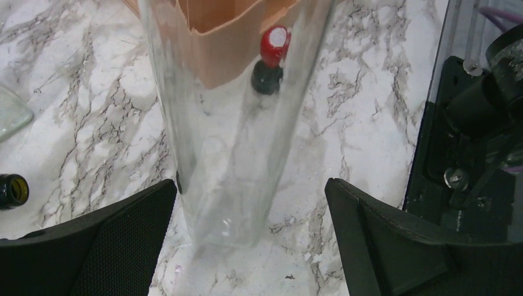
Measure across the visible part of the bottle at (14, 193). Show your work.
Actual span ~ 2.6 cm
Edge pixels: (14, 174), (14, 206)
Span in the image = 206 - 174 = 32 px
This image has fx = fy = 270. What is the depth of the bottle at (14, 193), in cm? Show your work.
Distance = focal length * actual span / span in the image = 270 * 2.6 / 32 = 21.9 cm
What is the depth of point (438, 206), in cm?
30.5
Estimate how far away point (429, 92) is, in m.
0.362
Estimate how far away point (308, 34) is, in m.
0.354
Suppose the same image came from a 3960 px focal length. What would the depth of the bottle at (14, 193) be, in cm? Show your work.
Distance = focal length * actual span / span in the image = 3960 * 2.6 / 32 = 321.8 cm
